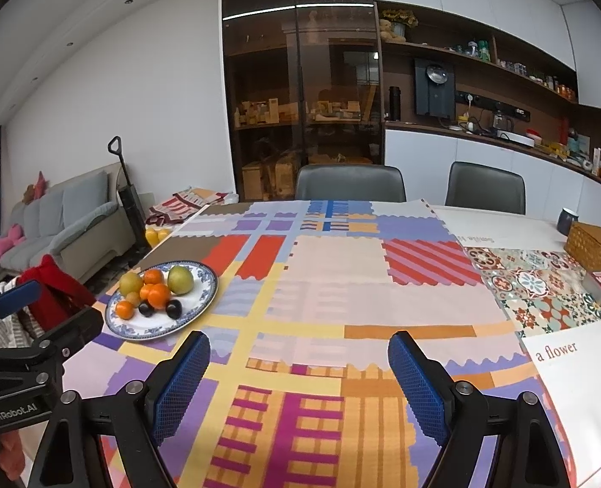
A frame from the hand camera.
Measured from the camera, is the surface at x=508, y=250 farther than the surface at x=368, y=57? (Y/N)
N.
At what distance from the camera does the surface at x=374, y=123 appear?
Around 1221 millimetres.
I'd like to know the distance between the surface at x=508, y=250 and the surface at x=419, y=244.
Around 252 millimetres.
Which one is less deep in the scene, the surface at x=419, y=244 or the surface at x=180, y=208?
The surface at x=419, y=244.
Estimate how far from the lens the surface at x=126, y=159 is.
Around 1756 millimetres.
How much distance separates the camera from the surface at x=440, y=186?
Around 1194 millimetres.
